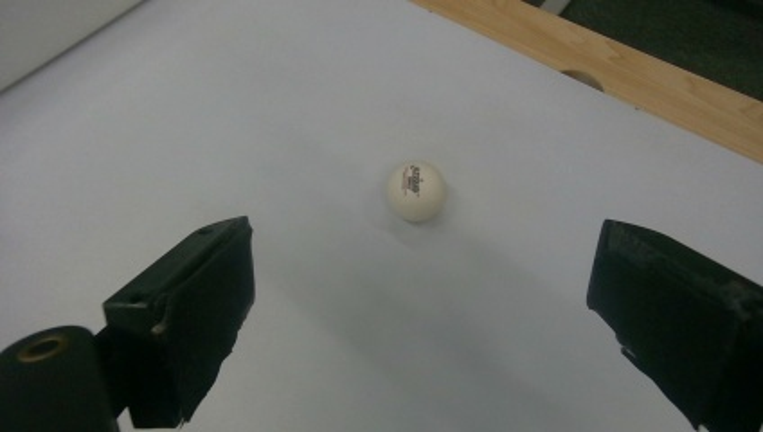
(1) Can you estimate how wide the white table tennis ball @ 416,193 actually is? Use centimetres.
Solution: Best guess: 3.6cm.
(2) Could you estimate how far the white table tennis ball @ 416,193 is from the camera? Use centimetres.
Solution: 24.1cm from the camera.
